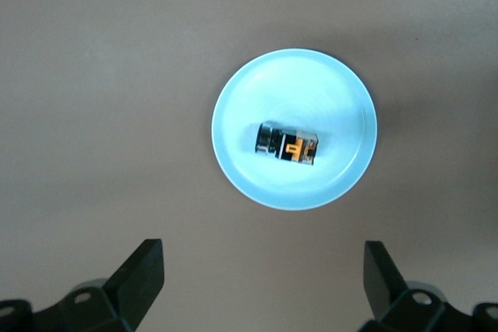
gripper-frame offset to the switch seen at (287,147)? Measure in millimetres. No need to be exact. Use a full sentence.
I can touch the switch seen at (287,147) with my fingertips by moving 13mm to the right, 26mm up and 207mm forward.
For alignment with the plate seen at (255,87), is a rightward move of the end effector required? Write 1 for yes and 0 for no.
0
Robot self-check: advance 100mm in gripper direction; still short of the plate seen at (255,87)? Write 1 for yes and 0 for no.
1
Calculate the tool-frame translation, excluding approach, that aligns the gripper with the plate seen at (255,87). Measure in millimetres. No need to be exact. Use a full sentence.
In gripper coordinates, pointing the fingers straight at the plate seen at (255,87) calls for a shift of 23mm to the left and 90mm up.
